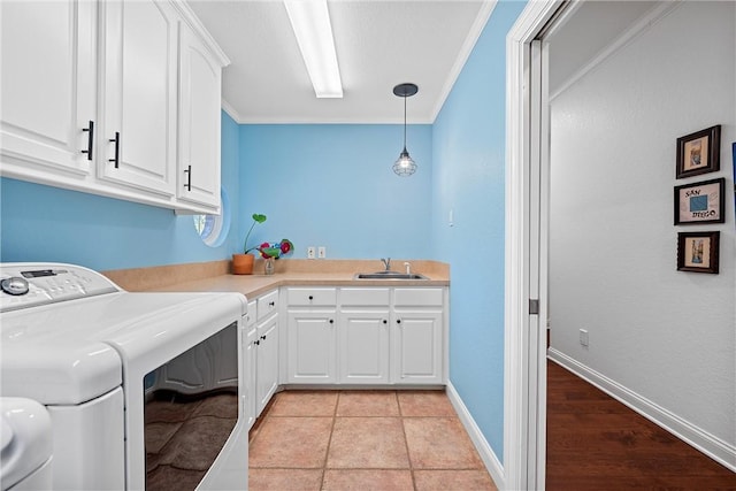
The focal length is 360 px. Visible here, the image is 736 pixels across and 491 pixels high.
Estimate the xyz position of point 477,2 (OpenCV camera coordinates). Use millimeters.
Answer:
(550, -1216, 1812)

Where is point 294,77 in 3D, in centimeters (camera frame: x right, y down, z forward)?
(-52, -120, 259)

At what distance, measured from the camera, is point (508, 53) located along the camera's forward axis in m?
1.55

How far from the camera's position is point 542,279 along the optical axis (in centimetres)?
146

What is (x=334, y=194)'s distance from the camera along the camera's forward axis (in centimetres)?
345

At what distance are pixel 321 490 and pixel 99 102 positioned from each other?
1833 mm

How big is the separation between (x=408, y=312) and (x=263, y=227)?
161 cm

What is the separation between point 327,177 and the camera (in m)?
3.45

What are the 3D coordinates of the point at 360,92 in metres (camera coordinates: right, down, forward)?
(-0.06, -1.20, 2.84)

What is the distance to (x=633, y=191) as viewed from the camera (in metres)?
2.46

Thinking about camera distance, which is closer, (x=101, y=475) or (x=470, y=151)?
(x=101, y=475)

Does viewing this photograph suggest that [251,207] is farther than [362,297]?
Yes

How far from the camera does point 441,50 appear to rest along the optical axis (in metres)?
2.24

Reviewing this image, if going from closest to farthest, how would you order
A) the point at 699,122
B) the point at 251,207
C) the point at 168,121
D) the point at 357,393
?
the point at 168,121 → the point at 699,122 → the point at 357,393 → the point at 251,207

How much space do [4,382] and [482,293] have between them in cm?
182

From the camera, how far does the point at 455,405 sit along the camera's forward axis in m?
2.47

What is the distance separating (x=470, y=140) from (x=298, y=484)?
2.06m

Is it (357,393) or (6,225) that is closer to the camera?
(6,225)

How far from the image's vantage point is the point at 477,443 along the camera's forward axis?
197 centimetres

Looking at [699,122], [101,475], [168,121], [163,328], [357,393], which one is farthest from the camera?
[357,393]

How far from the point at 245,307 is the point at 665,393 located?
8.11 feet

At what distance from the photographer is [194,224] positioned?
2596 mm

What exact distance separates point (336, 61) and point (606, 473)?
107 inches
